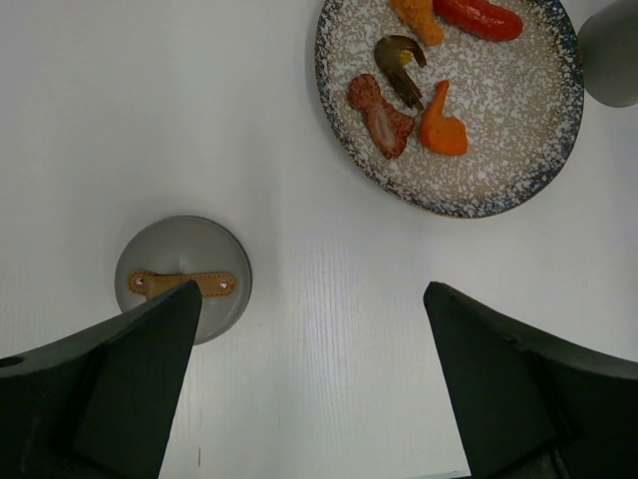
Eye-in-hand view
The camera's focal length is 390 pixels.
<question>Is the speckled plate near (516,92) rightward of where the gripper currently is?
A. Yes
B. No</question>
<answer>A.</answer>
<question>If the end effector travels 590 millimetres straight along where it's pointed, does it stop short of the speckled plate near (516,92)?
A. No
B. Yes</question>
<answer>A.</answer>
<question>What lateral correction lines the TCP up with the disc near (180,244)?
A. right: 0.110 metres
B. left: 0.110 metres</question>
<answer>B.</answer>
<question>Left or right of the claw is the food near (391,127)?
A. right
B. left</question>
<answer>A.</answer>
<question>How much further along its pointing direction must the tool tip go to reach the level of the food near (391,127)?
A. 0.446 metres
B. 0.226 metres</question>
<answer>B.</answer>
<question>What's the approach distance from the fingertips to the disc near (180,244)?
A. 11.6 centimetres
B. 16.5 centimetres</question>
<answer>A.</answer>
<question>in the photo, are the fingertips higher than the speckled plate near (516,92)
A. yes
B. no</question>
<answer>B.</answer>
